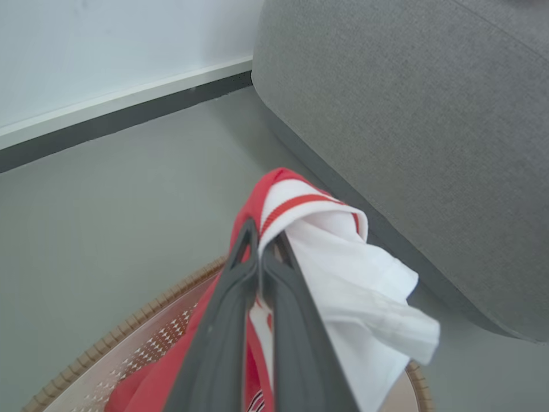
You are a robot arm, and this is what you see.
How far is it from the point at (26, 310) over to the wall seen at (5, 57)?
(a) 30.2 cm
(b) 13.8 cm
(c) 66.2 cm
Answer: a
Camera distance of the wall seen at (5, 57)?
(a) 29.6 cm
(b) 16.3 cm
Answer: a
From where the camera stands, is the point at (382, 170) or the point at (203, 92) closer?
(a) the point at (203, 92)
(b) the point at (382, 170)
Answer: b
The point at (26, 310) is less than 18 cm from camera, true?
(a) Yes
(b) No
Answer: b
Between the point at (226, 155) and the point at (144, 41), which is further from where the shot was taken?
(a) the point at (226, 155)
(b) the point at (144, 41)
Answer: a
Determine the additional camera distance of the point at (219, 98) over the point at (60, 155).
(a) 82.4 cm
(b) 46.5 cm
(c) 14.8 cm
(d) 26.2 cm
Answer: c
